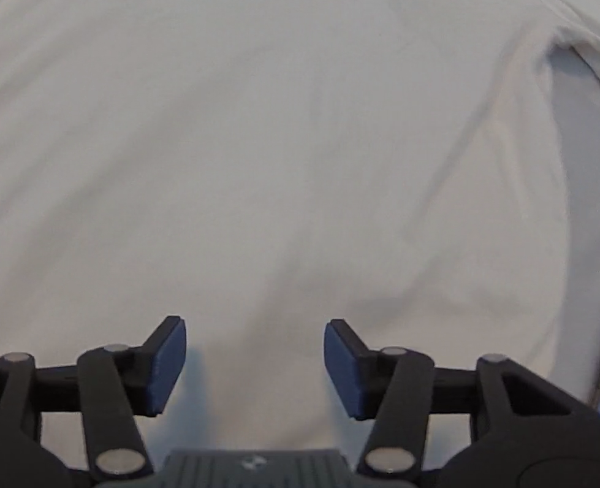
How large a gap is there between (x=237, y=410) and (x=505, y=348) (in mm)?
128

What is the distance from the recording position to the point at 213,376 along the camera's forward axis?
0.19 m

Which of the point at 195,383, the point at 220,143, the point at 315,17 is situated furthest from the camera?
the point at 315,17

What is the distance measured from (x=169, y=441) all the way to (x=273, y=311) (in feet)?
0.24

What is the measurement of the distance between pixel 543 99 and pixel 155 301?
0.27 m

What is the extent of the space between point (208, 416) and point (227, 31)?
218mm

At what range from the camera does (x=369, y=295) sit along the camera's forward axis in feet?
0.68

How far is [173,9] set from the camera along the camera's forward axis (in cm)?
26.4

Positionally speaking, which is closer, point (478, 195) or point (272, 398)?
point (272, 398)

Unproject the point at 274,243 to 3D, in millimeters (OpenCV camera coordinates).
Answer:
(-12, 0, 211)

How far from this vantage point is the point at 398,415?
73 millimetres

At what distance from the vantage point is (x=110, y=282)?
0.20 m

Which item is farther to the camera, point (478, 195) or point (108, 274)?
point (478, 195)

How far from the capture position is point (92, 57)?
9.62 inches

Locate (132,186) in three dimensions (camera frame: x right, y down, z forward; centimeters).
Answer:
(-8.3, -2.8, 21.6)

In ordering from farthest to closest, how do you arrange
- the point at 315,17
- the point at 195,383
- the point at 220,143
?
the point at 315,17, the point at 220,143, the point at 195,383

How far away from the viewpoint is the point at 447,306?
209mm

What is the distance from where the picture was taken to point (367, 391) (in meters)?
0.10

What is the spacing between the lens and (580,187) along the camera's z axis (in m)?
0.24

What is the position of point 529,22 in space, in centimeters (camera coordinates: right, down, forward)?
(18.2, -16.7, 29.5)

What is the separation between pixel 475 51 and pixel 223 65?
16.7 cm

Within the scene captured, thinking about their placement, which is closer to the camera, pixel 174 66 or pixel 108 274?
pixel 108 274
